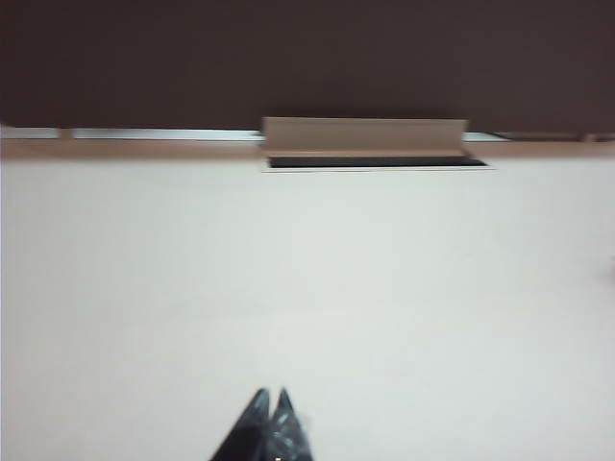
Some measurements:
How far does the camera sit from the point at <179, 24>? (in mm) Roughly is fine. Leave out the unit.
645

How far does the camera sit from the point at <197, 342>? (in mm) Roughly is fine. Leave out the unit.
330

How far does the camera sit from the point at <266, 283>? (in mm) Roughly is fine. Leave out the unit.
402

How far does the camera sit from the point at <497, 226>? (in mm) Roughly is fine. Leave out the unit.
541

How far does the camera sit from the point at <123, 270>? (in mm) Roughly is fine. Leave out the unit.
405

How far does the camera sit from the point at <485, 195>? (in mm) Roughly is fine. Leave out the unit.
629

